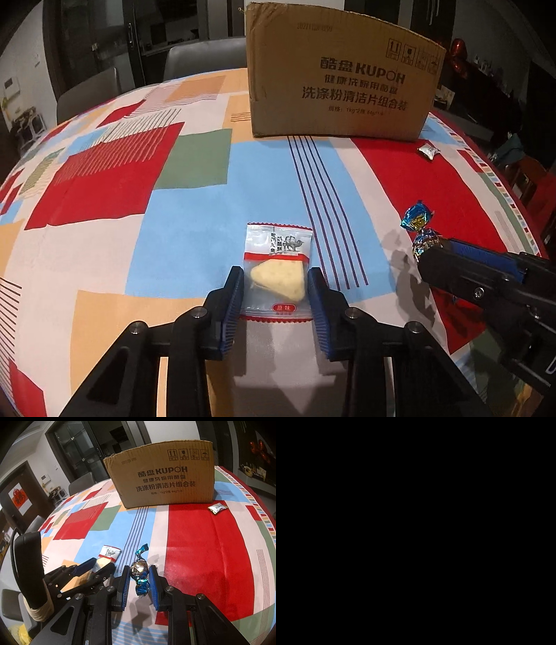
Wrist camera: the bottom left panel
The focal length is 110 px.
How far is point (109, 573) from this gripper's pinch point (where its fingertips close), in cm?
5.9

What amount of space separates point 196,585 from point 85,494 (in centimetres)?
74.1

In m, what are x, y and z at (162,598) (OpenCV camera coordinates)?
(0.017, 0.045, 0.071)

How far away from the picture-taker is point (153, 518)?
0.232 meters

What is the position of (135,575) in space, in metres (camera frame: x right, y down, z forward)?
(-0.005, 0.040, 0.114)

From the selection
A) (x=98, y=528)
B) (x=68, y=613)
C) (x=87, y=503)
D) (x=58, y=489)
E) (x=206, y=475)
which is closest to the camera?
(x=68, y=613)

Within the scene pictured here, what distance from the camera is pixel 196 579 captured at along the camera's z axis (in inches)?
5.04

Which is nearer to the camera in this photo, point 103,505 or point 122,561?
point 122,561

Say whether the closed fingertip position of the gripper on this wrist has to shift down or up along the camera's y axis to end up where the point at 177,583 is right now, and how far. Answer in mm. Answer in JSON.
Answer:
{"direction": "down", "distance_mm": 25}

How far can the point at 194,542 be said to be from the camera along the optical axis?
165 mm

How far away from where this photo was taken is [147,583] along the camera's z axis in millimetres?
111

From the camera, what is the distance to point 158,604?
0.218ft

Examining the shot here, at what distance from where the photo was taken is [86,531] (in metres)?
0.286

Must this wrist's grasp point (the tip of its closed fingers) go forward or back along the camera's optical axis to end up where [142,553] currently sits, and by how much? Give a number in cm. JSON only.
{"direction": "forward", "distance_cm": 5.4}

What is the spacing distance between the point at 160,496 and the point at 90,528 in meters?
0.214

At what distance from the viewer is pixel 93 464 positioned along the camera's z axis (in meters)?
1.286

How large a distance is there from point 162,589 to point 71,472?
88.85 inches

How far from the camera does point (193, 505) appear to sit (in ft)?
0.729

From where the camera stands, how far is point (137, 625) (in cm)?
11.2

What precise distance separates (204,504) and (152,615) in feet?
0.825

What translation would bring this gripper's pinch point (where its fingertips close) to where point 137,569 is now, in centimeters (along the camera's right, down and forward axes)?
(-0.4, -0.3, -1.4)

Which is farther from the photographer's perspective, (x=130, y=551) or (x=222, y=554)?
(x=130, y=551)

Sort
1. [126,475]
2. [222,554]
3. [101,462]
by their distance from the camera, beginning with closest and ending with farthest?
1. [222,554]
2. [126,475]
3. [101,462]

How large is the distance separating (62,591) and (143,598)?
0.193 metres

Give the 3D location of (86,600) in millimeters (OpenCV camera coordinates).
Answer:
(-41, 47, 65)

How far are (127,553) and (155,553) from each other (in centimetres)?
5.2

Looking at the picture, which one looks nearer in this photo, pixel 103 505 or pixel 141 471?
pixel 141 471
